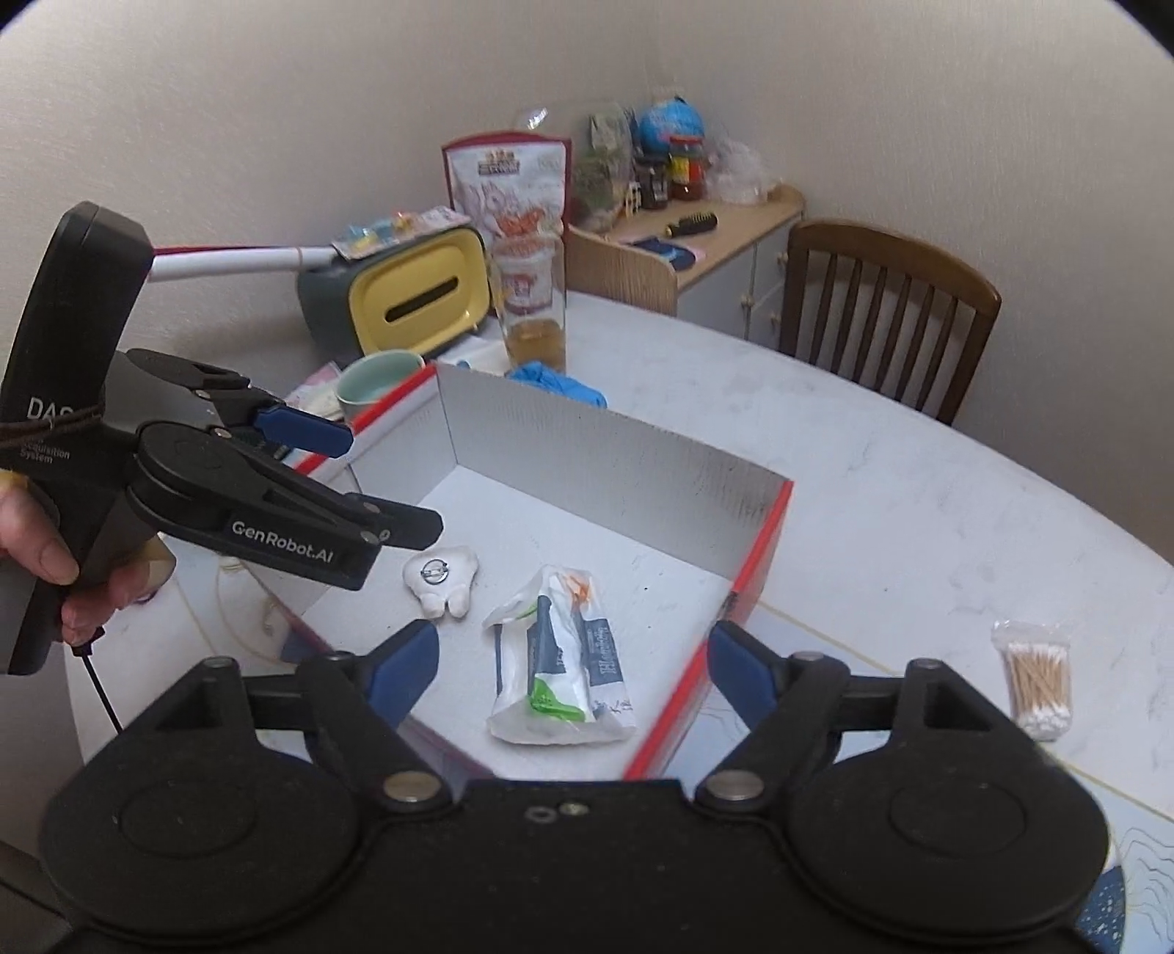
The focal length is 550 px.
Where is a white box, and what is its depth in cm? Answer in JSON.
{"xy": [532, 478], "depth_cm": 42.4}
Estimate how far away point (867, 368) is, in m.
1.054
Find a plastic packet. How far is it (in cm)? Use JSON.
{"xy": [560, 680], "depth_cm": 27.7}
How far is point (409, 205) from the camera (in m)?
0.675
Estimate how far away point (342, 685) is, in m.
0.081
